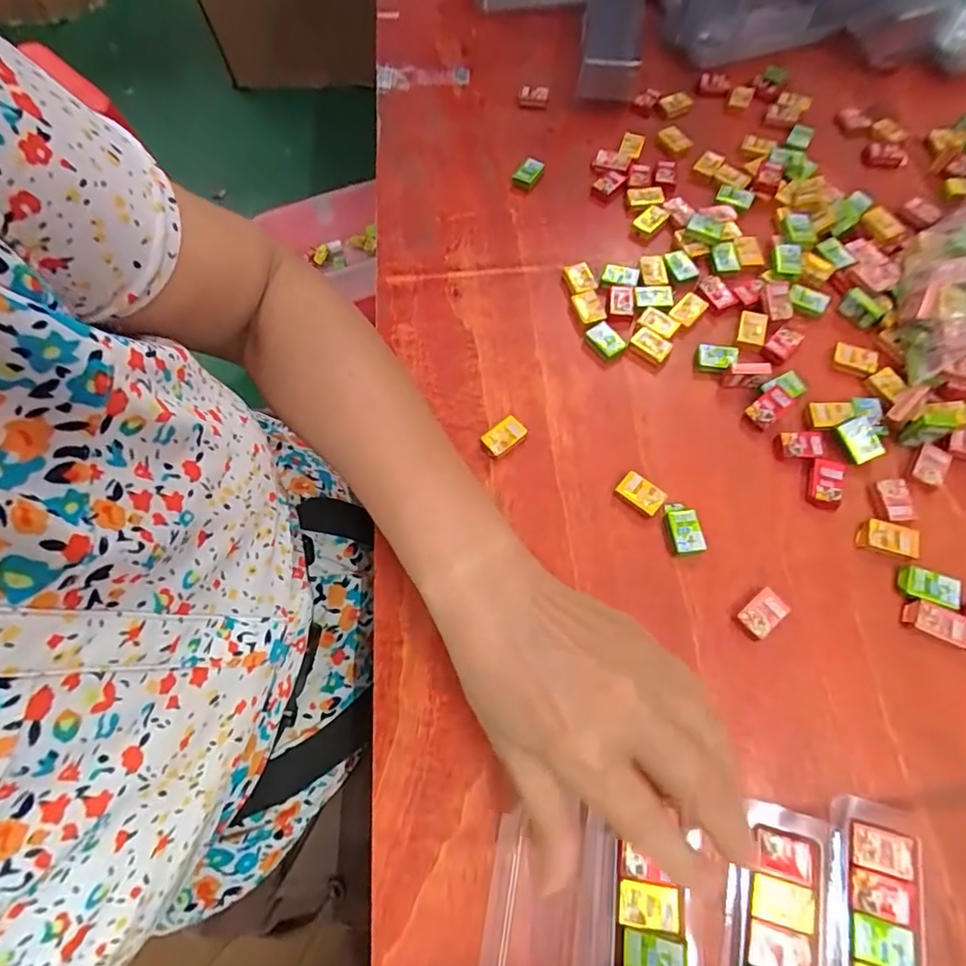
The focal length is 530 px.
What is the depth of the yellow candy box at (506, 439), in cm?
32.5
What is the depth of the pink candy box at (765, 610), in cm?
27.9
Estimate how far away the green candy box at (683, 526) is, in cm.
30.0
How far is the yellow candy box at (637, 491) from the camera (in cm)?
30.8
